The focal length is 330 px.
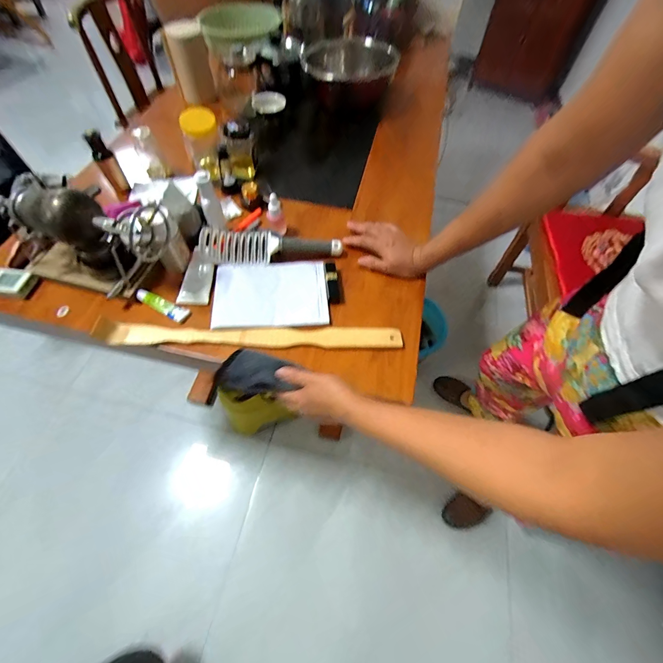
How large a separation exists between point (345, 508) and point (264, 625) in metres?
0.365

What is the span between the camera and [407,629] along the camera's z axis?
3.050 ft

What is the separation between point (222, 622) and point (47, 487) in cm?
74.7

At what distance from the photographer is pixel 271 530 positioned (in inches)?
38.67

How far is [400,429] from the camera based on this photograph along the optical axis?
1.186 feet

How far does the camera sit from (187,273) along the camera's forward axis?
0.553 metres

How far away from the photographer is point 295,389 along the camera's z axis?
1.515 feet

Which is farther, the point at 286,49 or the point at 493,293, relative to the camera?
the point at 493,293

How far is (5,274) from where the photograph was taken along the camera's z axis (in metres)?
0.539

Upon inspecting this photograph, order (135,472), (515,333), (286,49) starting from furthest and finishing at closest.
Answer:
(135,472) → (286,49) → (515,333)

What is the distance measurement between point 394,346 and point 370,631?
3.051 ft

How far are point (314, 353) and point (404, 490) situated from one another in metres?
0.751

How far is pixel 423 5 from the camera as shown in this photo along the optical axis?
1141 millimetres

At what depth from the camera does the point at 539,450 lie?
0.272 metres

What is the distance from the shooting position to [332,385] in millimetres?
434

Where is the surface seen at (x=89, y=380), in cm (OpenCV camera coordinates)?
(-88.5, 17.8, 118.9)

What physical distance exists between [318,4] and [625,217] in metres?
1.204

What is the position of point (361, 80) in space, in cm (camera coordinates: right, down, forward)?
(7.9, -65.9, 85.5)

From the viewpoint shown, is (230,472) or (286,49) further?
(230,472)

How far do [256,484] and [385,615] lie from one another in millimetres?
529

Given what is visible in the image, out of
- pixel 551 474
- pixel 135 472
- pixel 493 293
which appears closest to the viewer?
pixel 551 474

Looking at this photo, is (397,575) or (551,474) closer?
(551,474)

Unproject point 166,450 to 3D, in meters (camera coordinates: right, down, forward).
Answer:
(-0.576, 0.417, 1.134)
